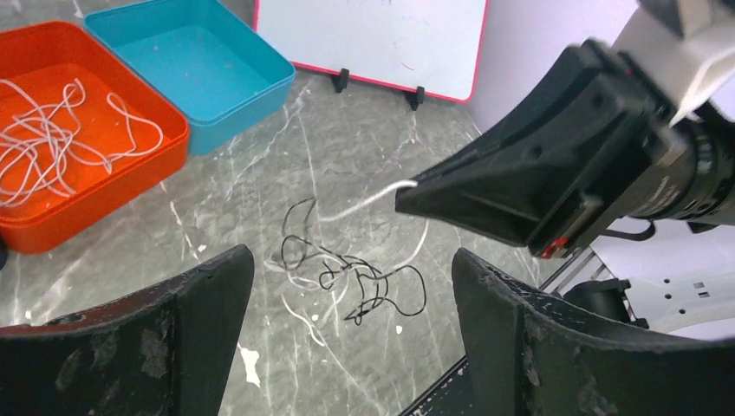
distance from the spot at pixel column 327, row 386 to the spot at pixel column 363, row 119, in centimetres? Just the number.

41.1

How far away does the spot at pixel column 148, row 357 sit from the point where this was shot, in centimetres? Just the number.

7.8

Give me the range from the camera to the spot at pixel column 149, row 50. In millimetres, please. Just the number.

492

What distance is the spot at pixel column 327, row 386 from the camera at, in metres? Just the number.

0.381

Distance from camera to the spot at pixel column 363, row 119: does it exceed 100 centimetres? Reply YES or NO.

NO

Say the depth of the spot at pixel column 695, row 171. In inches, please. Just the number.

7.1

